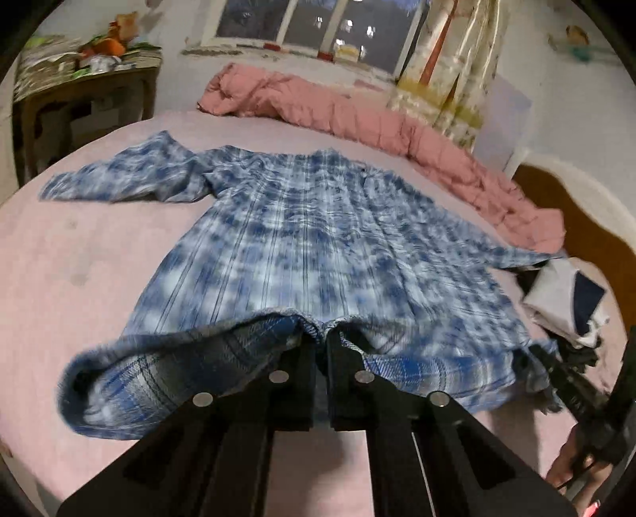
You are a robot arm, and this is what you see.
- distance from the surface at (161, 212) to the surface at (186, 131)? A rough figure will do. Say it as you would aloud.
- Forty-six centimetres.
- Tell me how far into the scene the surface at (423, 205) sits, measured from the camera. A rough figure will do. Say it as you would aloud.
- Fifty-eight centimetres.
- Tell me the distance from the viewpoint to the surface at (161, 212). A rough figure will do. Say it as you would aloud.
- Twenty-eight centimetres.
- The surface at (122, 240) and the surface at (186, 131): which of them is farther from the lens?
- The surface at (186, 131).
